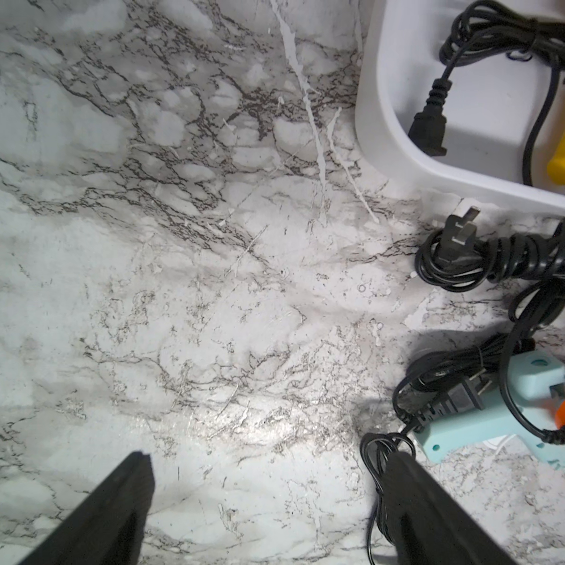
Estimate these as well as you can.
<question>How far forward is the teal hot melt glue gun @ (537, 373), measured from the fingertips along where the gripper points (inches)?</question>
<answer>4.1 in</answer>
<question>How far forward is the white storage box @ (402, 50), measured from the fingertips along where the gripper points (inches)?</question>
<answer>7.8 in</answer>
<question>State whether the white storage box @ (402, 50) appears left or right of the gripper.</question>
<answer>Right</answer>
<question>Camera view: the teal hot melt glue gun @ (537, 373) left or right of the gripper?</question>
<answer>Right</answer>
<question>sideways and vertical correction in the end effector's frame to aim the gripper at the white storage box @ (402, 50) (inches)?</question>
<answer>Right: 3.7 in, up: 5.0 in</answer>
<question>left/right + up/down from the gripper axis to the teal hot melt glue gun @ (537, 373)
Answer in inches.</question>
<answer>Right: 7.4 in, down: 2.3 in</answer>
